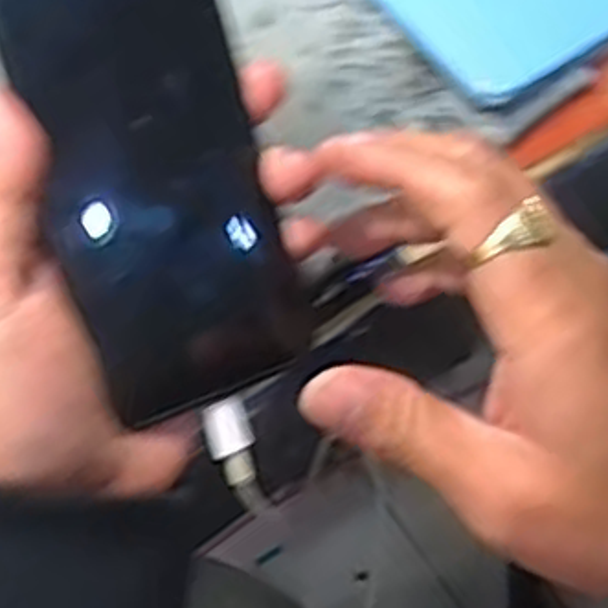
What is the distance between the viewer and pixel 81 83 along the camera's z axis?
0.309m

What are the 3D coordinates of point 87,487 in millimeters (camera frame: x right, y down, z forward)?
(-60, 51, 302)

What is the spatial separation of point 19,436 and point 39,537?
0.031m

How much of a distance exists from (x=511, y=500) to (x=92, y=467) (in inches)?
4.46

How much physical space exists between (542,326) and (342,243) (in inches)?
3.89

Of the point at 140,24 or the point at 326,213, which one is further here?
the point at 326,213

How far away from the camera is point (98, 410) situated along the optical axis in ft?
1.013

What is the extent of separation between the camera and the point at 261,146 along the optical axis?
0.333m

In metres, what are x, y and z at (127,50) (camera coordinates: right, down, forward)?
(-0.052, -0.075, 0.313)

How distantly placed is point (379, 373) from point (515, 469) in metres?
0.044

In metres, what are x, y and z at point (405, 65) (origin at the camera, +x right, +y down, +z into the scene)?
(0.037, -0.088, 0.398)

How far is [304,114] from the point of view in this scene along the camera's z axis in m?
0.396

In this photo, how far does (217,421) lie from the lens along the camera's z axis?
34.1 cm

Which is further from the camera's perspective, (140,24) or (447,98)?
(447,98)

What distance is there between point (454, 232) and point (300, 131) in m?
0.123

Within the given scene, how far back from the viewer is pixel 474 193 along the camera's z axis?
28.8cm

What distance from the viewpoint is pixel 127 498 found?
0.312 m

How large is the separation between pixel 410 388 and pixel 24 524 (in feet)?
0.366

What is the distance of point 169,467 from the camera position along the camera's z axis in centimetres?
32.6

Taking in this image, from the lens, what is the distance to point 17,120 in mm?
292
